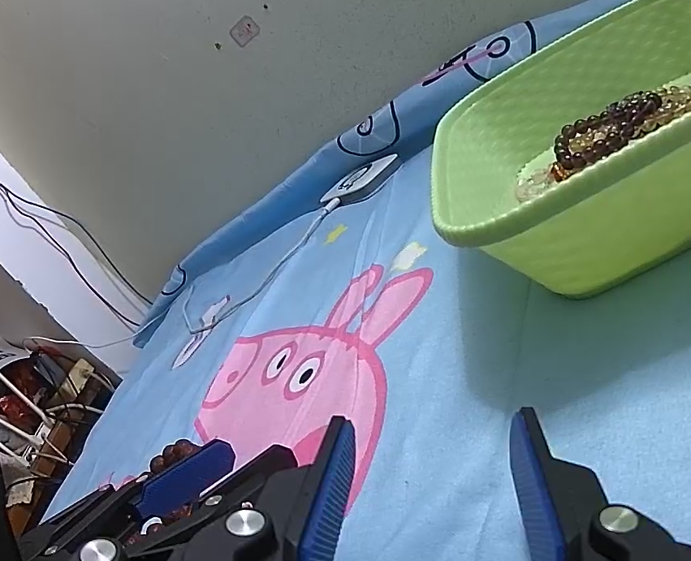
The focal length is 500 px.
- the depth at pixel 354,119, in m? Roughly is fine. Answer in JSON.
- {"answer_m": 0.50}
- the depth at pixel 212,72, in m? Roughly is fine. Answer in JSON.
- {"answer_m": 0.52}
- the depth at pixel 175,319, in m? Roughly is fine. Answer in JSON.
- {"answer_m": 0.68}
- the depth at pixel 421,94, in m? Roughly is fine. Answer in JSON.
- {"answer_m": 0.42}
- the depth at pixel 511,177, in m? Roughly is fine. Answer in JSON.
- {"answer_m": 0.26}
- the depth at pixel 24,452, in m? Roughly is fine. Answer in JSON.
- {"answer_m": 0.74}
